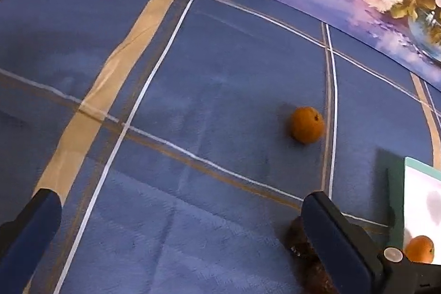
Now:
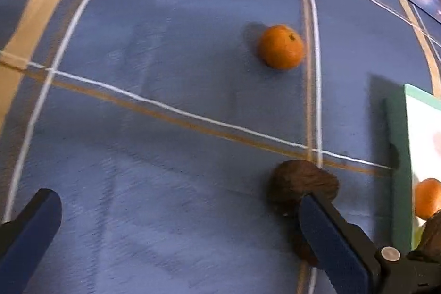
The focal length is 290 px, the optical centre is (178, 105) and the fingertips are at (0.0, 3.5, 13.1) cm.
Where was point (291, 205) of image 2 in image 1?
[304, 246]
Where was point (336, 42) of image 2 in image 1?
[351, 119]
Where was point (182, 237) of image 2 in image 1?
[218, 266]
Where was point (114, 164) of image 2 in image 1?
[172, 206]
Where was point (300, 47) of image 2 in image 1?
[322, 126]
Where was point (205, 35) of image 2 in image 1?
[248, 111]
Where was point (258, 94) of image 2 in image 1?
[285, 162]
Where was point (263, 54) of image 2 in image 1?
[292, 131]
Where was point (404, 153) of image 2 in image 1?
[399, 215]
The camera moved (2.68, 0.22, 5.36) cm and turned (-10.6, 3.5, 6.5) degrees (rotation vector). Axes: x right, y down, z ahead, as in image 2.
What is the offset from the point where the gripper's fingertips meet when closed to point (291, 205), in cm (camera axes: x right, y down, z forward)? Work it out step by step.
Same point in image 1: (304, 246)
Lens distortion: too large to triangulate
Estimated depth: about 15.2 cm
Right of the camera: about 6.6 cm
Down from the camera: about 5.7 cm
Offset = (right, down, depth) - fingertips = (6.6, 5.7, 15.2) - (0.0, 3.5, 13.1) = (6.6, 2.2, 2.1) cm
Is that point where the fingertips would close? no
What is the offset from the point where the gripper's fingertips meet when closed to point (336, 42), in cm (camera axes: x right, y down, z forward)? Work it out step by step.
Same point in image 1: (351, 119)
Lens distortion: too large to triangulate
Estimated depth: about 24.4 cm
Right of the camera: about 15.1 cm
Down from the camera: about -6.1 cm
Offset = (right, down, depth) - fingertips = (15.1, -6.1, 24.4) - (0.0, 3.5, 13.1) = (15.1, -9.6, 11.3) cm
Is that point where the fingertips would close? no
